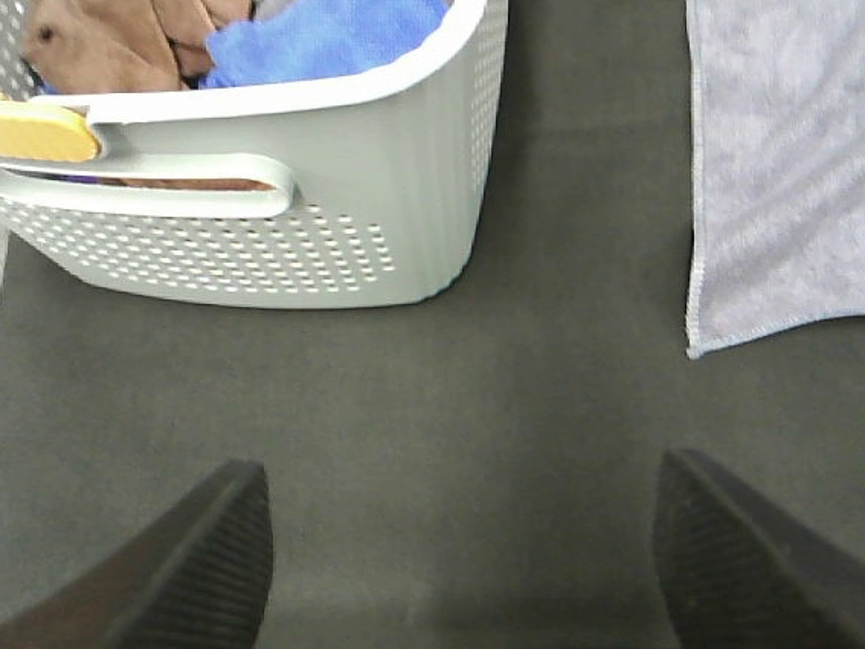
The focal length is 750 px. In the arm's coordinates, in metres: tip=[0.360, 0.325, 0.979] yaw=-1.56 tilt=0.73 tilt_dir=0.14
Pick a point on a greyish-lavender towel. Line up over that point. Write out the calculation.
Greyish-lavender towel: at (819, 75)
Going straight down, the gripper lands at: (503, 567)
Offset right in the image ≈ 0.186 m
Offset up in the image ≈ 0.269 m
Image right, in the arm's axes = (cos(yaw), sin(yaw)) = (cos(-1.56), sin(-1.56)) = (0.011, -1.000)
Image up, in the arm's axes = (-sin(yaw), cos(yaw)) = (1.000, 0.011)
Move = offset right × image right + offset up × image up = 0.186 × (0.011, -1.000) + 0.269 × (1.000, 0.011) = (0.271, -0.183) m
New position = tip + move = (0.360, 0.325) + (0.271, -0.183) = (0.631, 0.142) m
Length of the move = √(0.271² + (-0.183)²) = 0.327 m
Lined up to begin with (within 0.02 m)? 0.327 ≥ 0.02, so no
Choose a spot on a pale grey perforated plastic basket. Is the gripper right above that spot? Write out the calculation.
Pale grey perforated plastic basket: at (373, 159)
Going straight down, the gripper lands at: (503, 567)
Offset right in the image ≈ -0.038 m
Offset up in the image ≈ 0.127 m
Image right, in the arm's axes = (cos(yaw), sin(yaw)) = (cos(-1.56), sin(-1.56)) = (0.011, -1.000)
Image up, in the arm's axes = (-sin(yaw), cos(yaw)) = (1.000, 0.011)
Move = offset right × image right + offset up × image up = -0.038 × (0.011, -1.000) + 0.127 × (1.000, 0.011) = (0.127, 0.039) m
New position = tip + move = (0.360, 0.325) + (0.127, 0.039) = (0.487, 0.364) m
Length of the move = √(0.127² + 0.039²) = 0.133 m
Lined up (within 0.02 m)? 0.133 ≥ 0.02, so no
